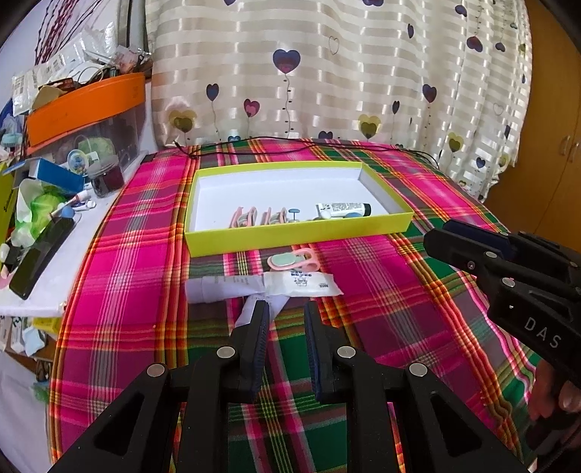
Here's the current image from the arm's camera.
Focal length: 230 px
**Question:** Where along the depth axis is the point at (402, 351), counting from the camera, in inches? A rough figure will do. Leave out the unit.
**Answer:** 7

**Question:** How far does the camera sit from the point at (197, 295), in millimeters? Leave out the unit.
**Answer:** 183

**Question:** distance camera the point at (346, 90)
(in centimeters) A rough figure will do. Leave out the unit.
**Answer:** 53

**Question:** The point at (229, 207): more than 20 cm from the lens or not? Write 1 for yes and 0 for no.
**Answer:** 1

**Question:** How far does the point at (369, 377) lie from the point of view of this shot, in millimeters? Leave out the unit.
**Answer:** 60

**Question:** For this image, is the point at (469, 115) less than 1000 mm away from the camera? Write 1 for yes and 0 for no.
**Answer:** 1

